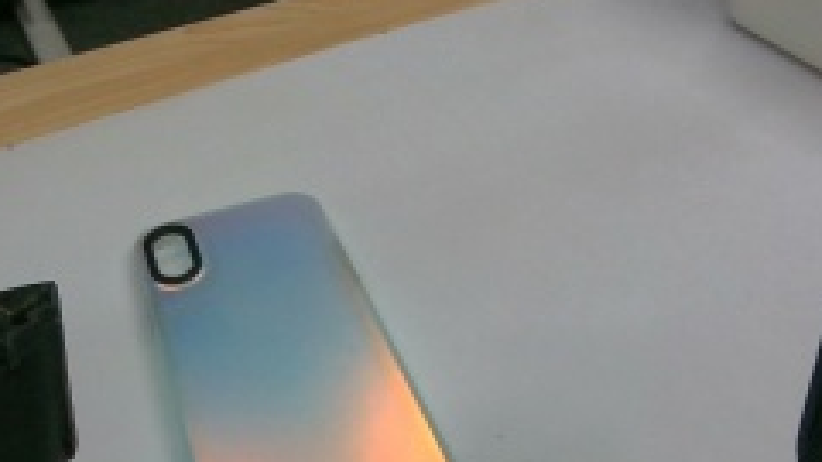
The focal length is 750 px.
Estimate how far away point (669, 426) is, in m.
0.240
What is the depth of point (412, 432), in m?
0.235
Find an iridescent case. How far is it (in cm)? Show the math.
Location: (320, 456)
Edges: (178, 416), (391, 352)
Span in pixels = √((391 - 178)² + (416 - 352)²) = 222 px
Physical span ≈ 7.4 cm
Distance from the camera = focal length · physical span / span in pixels = 750 · 7.4 / 222 = 25.0 cm
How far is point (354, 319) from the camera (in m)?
0.266
